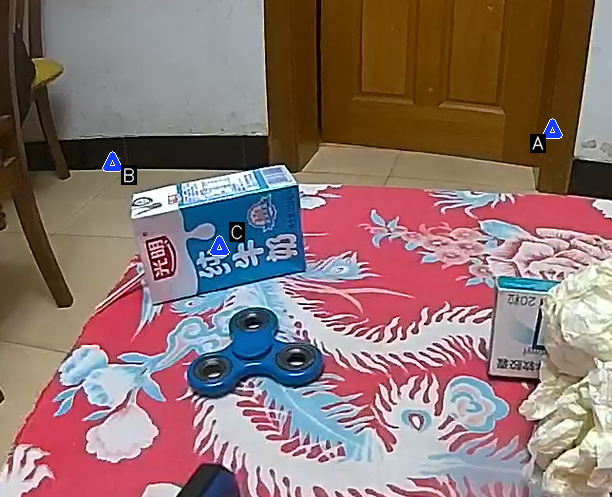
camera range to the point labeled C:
37.1 cm.
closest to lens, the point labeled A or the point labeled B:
The point labeled A.
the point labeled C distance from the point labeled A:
154.5 cm.
